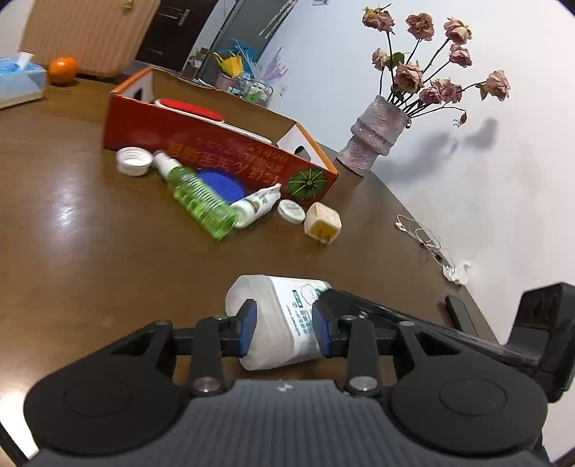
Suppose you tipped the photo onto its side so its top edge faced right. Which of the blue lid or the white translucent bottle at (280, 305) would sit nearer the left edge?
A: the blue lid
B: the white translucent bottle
B
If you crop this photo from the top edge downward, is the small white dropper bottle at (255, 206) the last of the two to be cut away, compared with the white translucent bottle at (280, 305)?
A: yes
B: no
B
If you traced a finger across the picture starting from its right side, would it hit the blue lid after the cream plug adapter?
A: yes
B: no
A
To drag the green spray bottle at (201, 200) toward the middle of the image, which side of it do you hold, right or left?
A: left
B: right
B
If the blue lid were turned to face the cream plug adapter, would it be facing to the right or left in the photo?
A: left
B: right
B
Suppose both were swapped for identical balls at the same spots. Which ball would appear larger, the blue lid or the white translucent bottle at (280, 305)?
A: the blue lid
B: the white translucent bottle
B
